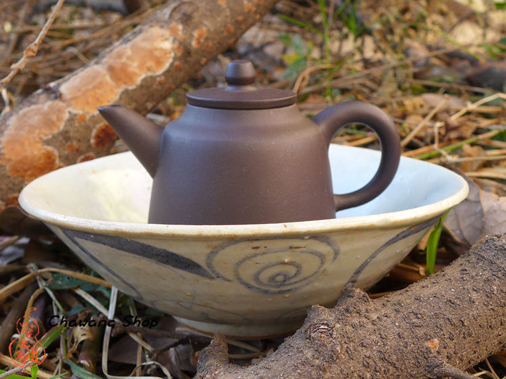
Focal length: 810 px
<question>Looking at the curved handle loop, how wide is it? No need to be exact.</question>
<answer>3 centimetres</answer>
<question>Estimate the true distance between the teapot lid at (241, 91) and the curved handle loop at (385, 140). No need to be exact.</question>
<answer>6 centimetres</answer>
<question>Roughly how far is the bowl rim at (248, 230) from the brown clay teapot at (248, 156) in the actual scene? No need to be exact.</question>
<answer>6 centimetres</answer>
<question>how long is the bowl rim
No need to be exact.</question>
<answer>14 centimetres</answer>
<question>At what distance from the camera does the brown clay teapot appear? No need to be exact.</question>
<answer>31 centimetres</answer>
<question>how long the teapot lid is? No need to be exact.</question>
<answer>4 centimetres</answer>
